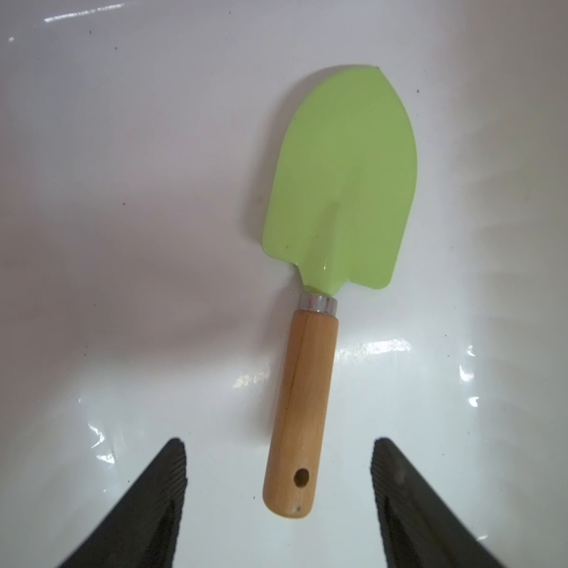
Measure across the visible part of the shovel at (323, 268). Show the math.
Real size ≈ 18.7 cm
Endpoints: (268, 506), (371, 66)
Size in pixels = √((371 - 268)² + (506 - 66)²) = 452 px
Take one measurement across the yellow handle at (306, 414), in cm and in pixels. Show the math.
Real size ≈ 2.2 cm
Endpoints: (277, 410), (325, 418)
Size in pixels = √((325 - 277)² + (418 - 410)²) = 49 px
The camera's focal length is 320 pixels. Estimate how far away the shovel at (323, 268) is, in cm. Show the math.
Depth = focal length · real size / size in pixels = 320 · 18.7 / 452 = 13.2 cm
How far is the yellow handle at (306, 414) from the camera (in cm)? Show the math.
Depth = focal length · real size / size in pixels = 320 · 2.2 / 49 = 14.4 cm
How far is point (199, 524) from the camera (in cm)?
16.9
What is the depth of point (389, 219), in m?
0.150
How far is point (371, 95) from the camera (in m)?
0.142
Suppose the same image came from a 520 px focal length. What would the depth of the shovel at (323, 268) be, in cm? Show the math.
Depth = focal length · real size / size in pixels = 520 · 18.7 / 452 = 21.5 cm
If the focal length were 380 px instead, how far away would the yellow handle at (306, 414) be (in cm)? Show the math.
Depth = focal length · real size / size in pixels = 380 · 2.2 / 49 = 17.1 cm
